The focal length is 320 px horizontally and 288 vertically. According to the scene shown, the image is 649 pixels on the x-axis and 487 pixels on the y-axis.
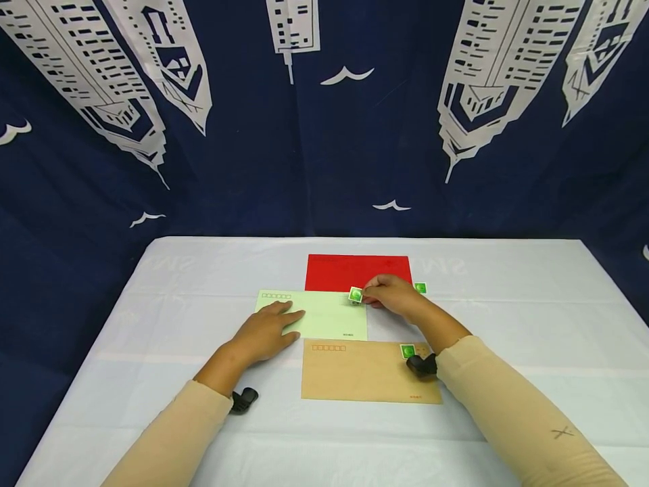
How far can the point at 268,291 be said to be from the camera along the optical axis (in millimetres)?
652

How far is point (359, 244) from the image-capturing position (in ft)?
2.50

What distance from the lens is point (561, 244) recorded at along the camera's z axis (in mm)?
755

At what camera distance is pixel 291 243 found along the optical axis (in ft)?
2.49

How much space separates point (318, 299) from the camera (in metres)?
0.65

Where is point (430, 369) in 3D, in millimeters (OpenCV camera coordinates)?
(158, 212, 496)

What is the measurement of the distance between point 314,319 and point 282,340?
0.10 metres

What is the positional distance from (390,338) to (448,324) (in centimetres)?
13.8

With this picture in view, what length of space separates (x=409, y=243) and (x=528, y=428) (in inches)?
18.30

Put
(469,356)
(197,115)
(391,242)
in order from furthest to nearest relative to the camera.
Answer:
(391,242) > (197,115) > (469,356)

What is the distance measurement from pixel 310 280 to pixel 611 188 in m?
0.60

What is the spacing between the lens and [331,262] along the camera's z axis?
716mm

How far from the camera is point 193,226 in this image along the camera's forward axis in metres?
0.75

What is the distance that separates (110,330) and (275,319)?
0.34 m

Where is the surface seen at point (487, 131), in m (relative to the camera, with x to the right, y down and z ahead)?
(0.260, -0.199, 0.536)

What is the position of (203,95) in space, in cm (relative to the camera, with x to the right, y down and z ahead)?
(-17.8, -24.0, 46.1)

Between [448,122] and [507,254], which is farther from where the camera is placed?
[507,254]

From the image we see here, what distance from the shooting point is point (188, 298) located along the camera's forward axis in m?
0.65

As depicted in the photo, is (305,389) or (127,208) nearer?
(305,389)

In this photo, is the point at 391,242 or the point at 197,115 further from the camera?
the point at 391,242

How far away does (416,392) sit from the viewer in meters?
0.53

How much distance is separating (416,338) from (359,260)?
214 mm

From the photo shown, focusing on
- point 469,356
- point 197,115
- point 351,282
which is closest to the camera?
point 469,356
